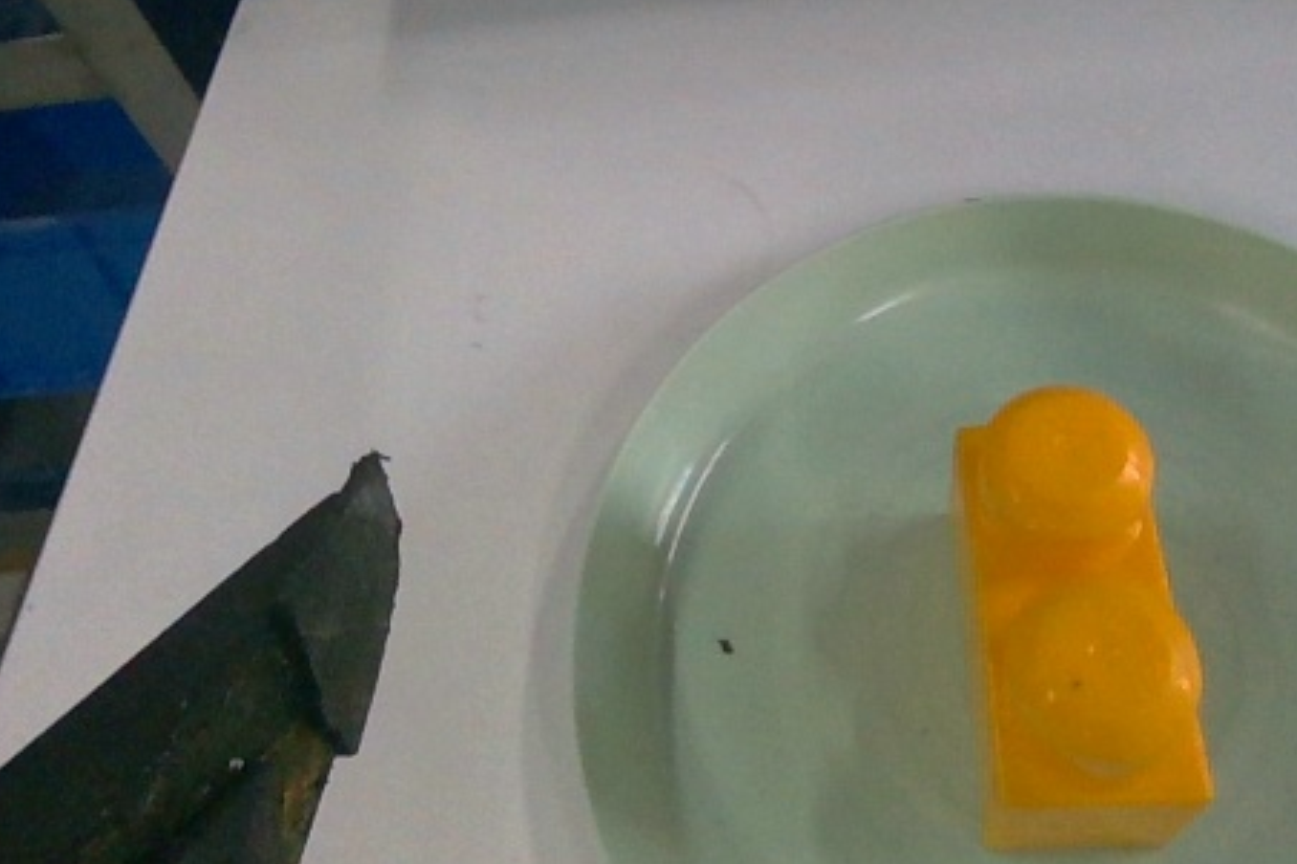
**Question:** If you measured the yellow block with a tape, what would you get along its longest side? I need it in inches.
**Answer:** 2.7 in

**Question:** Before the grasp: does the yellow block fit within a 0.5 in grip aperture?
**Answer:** No

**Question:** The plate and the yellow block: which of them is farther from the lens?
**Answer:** The plate

